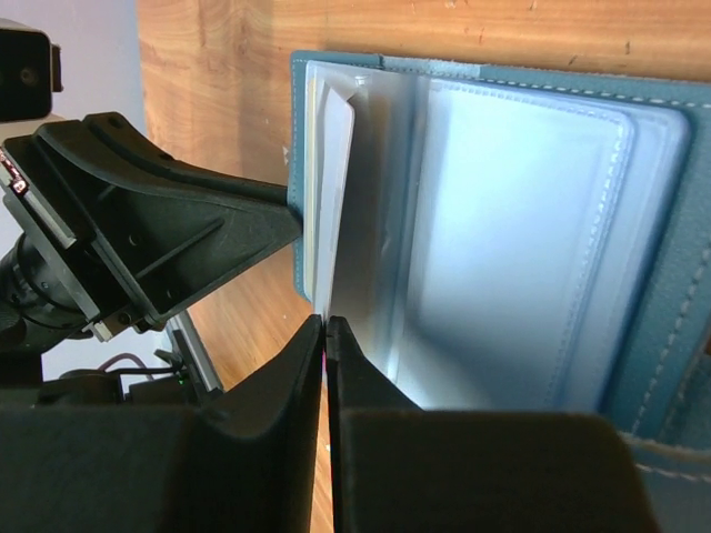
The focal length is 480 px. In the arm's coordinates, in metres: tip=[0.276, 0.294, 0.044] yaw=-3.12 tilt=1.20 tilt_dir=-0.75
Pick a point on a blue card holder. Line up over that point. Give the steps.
Blue card holder: at (702, 422)
Going straight down, the gripper lands at: (385, 317)
Gap right in the picture ≈ 0.093 m
Gap up in the picture ≈ 0.004 m
Picture right, in the arm's axes = (cos(yaw), sin(yaw)) = (cos(-3.12), sin(-3.12)) = (-1.000, -0.022)
Picture up, in the arm's axes = (-sin(yaw), cos(yaw)) = (0.022, -1.000)
Move = gap right · picture right + gap up · picture up = 0.093 · (-1.000, -0.022) + 0.004 · (0.022, -1.000) = (-0.093, -0.006) m
Goal = tip + move = (0.276, 0.294) + (-0.093, -0.006) = (0.183, 0.288) m
Length of the move = √((-0.093)² + (-0.006)²) = 0.093 m
Already lined up (within 0.02 m)? 0.093 ≥ 0.02, so no
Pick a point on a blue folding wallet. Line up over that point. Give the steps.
Blue folding wallet: at (558, 193)
Going straight down, the gripper lands at: (385, 317)
Gap right in the picture ≈ 0.066 m
Gap up in the picture ≈ 0.042 m
Picture right, in the arm's axes = (cos(yaw), sin(yaw)) = (cos(-3.12), sin(-3.12)) = (-1.000, -0.022)
Picture up, in the arm's axes = (-sin(yaw), cos(yaw)) = (0.022, -1.000)
Move = gap right · picture right + gap up · picture up = 0.066 · (-1.000, -0.022) + 0.042 · (0.022, -1.000) = (-0.065, -0.043) m
Goal = tip + move = (0.276, 0.294) + (-0.065, -0.043) = (0.211, 0.251) m
Length of the move = √((-0.065)² + (-0.043)²) = 0.078 m
Already lined up (within 0.02 m)? 0.078 ≥ 0.02, so no
